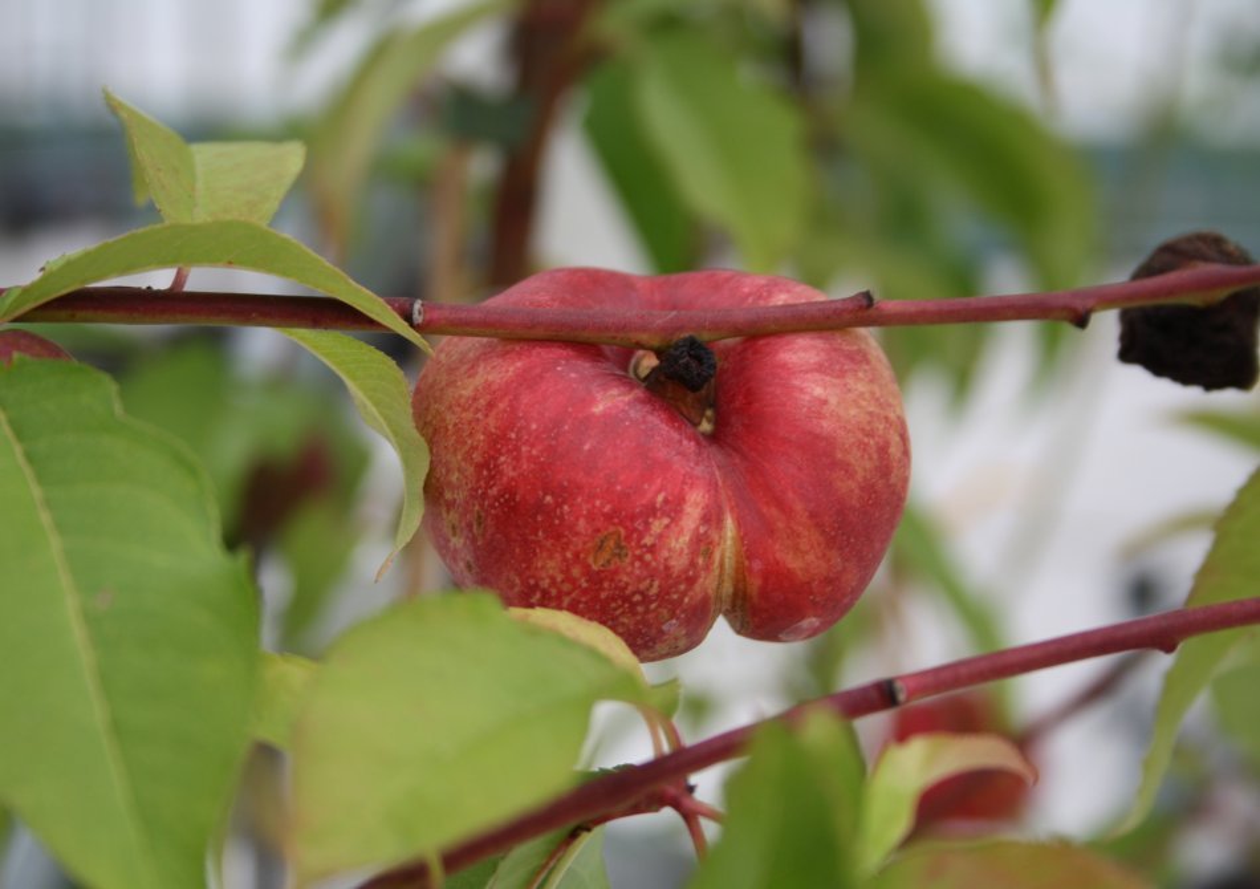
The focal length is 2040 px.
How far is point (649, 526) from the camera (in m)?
0.26
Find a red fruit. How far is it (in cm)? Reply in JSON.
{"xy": [667, 467], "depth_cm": 26.3}
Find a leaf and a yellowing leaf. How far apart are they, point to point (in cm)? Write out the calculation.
Leaf: at (378, 413), depth ≈ 25.9 cm
Yellowing leaf: at (917, 778), depth ≈ 27.4 cm
Gap across the image ≈ 8.6 cm
Depth gap = 27.4 - 25.9 = 1.5 cm
Straight-line distance = √(gap across the image² + depth gap²) = √(8.6² + 1.5²) = 8.7 cm
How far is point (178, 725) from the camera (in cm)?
22.3
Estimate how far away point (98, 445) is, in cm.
24.4
